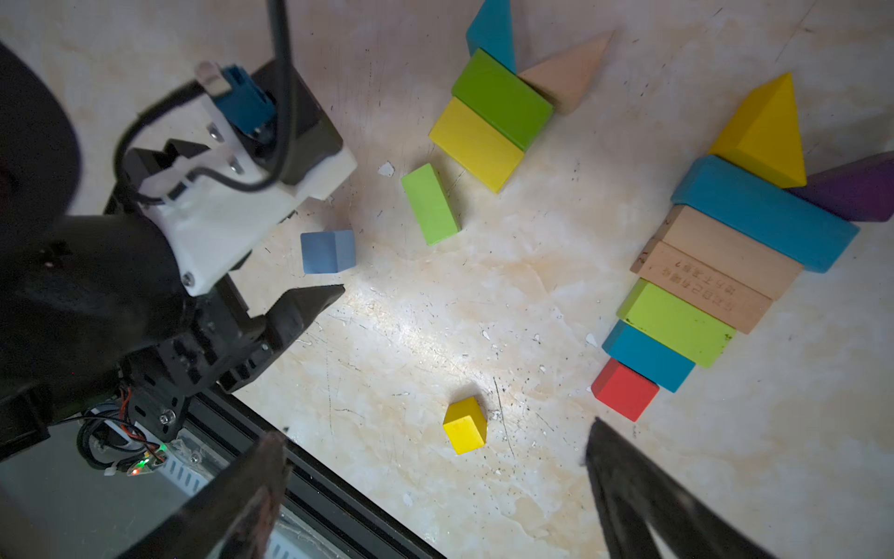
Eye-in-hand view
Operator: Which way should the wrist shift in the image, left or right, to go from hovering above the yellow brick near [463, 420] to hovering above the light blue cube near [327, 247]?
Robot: left
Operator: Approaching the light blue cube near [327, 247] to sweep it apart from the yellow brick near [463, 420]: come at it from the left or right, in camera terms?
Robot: right
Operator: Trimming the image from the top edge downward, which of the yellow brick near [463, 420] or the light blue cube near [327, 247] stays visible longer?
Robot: the yellow brick
